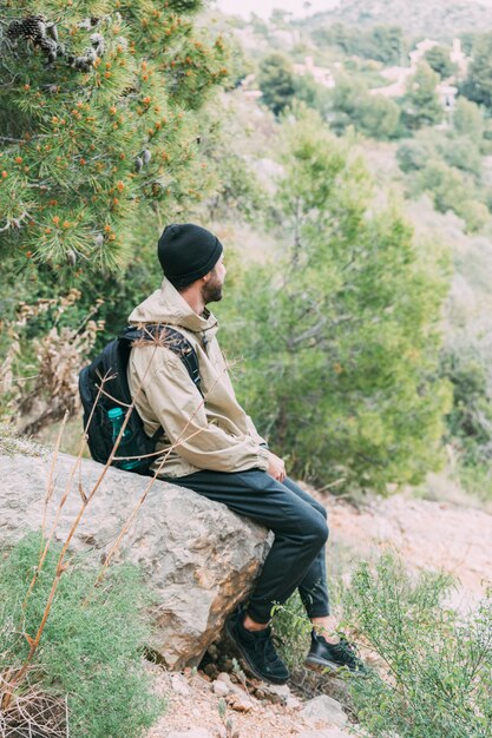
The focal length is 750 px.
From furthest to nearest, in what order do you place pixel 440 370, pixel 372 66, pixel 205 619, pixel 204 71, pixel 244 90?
pixel 372 66, pixel 244 90, pixel 440 370, pixel 204 71, pixel 205 619

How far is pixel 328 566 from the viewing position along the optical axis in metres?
5.43

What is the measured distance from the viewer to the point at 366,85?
4188cm

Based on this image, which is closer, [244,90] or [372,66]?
[244,90]

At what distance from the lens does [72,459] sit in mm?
3627

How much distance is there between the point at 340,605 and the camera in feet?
14.1

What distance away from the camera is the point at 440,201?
28.9 metres

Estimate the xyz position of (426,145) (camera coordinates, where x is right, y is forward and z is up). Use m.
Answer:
(8.44, 35.28, 10.46)

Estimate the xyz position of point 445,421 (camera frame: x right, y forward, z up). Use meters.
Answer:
(3.41, 12.91, -0.90)

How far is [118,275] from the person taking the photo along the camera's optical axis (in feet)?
21.4

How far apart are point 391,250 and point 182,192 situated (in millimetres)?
3954

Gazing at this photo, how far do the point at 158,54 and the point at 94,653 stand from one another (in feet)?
12.5

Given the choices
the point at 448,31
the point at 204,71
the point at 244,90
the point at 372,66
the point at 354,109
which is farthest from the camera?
the point at 448,31

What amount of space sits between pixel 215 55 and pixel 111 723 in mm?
4267

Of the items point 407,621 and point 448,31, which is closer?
point 407,621

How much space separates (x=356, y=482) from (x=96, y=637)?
22.1ft

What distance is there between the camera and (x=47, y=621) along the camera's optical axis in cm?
236

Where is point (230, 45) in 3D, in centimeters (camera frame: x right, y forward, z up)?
(-11, 551, 237)

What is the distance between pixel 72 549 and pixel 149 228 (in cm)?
397

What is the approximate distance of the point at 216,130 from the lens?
250 inches

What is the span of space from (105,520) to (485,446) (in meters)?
11.0

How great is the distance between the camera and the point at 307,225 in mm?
8164

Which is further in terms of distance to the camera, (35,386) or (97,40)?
(35,386)
